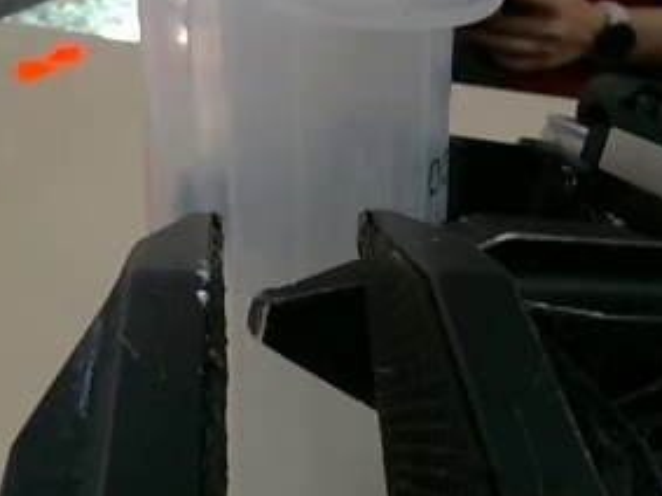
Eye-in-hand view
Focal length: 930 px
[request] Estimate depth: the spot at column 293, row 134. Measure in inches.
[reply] 4.5
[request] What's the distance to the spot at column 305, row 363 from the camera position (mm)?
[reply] 100
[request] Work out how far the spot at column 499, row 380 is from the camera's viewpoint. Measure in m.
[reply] 0.069
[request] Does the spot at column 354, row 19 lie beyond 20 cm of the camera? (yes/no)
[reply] no
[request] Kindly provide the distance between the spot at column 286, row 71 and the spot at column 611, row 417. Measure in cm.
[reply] 5.5
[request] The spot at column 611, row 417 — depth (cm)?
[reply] 7.4
